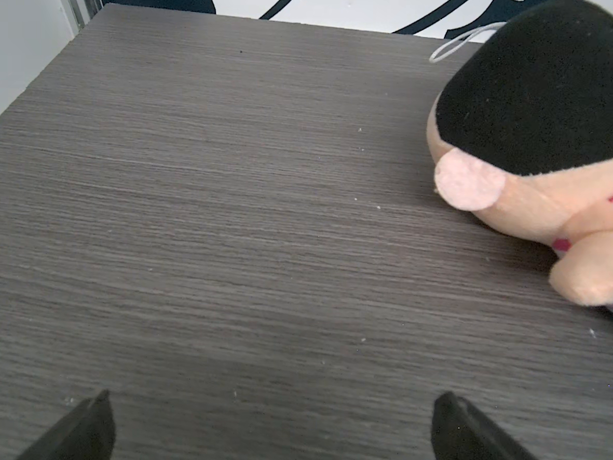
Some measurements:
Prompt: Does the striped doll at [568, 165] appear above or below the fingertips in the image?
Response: In the image, the striped doll at [568, 165] is above the fingertips.

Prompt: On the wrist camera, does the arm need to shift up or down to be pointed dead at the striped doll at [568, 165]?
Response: It has to go up to point at the striped doll at [568, 165].

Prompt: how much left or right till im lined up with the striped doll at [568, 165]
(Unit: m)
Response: About 0.130 m right.

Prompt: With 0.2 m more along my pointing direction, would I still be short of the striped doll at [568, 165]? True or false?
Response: false

